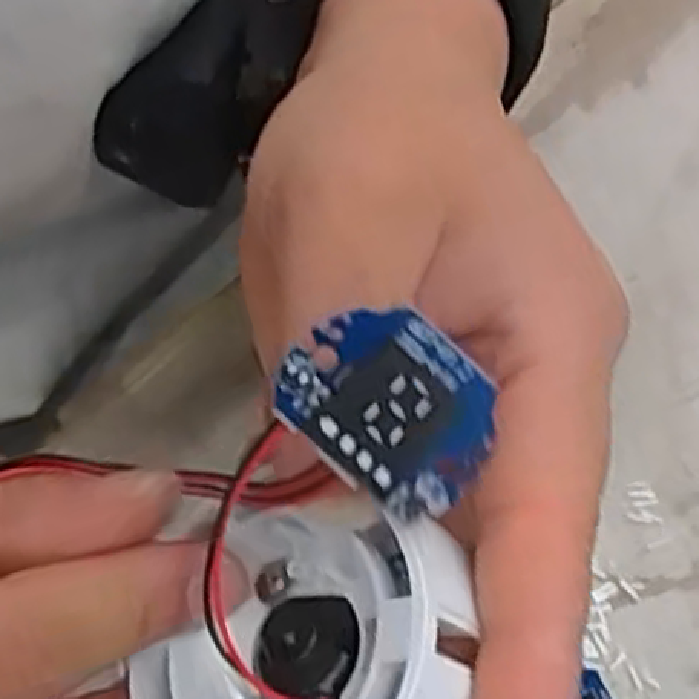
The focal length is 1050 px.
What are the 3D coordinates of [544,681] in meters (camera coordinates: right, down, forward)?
(0.026, 0.044, 0.141)

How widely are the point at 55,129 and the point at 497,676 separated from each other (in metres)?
0.145

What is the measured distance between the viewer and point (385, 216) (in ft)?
0.532

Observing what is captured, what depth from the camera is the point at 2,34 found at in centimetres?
20.0

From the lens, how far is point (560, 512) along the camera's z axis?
14.9 cm

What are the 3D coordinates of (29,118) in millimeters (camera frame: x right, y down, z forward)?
(-66, -48, 214)

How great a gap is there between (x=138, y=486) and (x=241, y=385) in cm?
15.3

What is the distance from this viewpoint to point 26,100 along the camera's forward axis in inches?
8.31

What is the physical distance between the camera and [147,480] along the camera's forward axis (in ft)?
0.495

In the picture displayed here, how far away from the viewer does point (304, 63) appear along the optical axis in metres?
0.225

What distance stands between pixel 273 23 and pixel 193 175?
0.125ft

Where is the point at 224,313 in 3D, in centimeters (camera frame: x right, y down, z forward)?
(-3.7, -1.1, 30.8)

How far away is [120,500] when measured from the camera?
5.96 inches

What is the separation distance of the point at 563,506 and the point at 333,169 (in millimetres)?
60

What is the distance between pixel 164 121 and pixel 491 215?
0.318 ft

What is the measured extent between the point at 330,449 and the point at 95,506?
0.131ft

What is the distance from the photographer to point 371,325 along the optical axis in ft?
0.443

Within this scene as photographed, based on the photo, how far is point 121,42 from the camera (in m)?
0.221
